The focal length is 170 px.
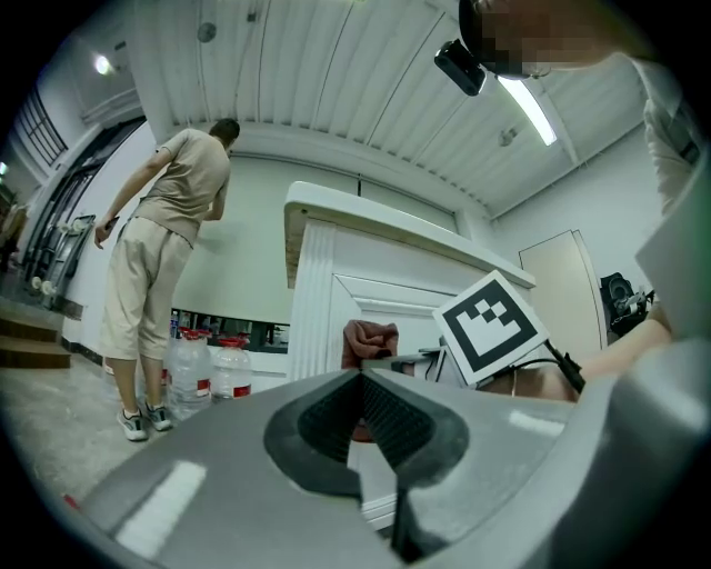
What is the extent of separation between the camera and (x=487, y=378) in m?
0.093

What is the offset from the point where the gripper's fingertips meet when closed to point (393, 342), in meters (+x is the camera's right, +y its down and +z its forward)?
(0.043, 0.026, 0.110)

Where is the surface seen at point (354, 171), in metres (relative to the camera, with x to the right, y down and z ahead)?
(-0.025, -1.527, 1.998)

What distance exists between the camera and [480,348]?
10.0 cm

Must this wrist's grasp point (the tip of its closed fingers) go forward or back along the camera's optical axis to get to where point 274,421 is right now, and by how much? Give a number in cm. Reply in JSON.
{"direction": "back", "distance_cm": 6.1}

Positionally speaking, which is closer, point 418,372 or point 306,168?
point 418,372

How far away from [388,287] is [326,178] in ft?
7.030

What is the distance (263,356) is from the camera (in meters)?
1.077

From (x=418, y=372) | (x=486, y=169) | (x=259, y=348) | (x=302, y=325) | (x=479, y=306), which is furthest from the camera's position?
(x=486, y=169)

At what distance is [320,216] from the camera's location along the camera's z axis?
263 mm

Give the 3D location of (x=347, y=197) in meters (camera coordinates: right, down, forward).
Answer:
(-0.017, -0.153, 0.270)

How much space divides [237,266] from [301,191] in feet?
4.980

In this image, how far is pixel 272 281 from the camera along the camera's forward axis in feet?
4.726

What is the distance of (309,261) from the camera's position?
244mm

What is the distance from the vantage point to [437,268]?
350 millimetres

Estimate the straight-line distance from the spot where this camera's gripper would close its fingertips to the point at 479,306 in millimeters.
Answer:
97

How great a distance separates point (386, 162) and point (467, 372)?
2.505 metres

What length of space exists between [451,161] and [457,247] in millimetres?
2581

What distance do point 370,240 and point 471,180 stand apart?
3068mm

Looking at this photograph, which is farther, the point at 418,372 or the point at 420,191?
the point at 420,191

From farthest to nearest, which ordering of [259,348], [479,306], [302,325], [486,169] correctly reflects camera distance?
[486,169] → [259,348] → [302,325] → [479,306]

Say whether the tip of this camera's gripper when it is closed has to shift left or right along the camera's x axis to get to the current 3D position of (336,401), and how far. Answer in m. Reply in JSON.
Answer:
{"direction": "left", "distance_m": 0.019}

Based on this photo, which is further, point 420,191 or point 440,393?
point 420,191

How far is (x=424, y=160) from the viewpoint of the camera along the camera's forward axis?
1983 mm

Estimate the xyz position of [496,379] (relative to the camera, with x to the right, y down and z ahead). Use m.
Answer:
(0.105, 0.071, 0.095)

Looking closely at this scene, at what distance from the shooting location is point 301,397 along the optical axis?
0.226 ft

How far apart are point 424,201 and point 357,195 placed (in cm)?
113.6
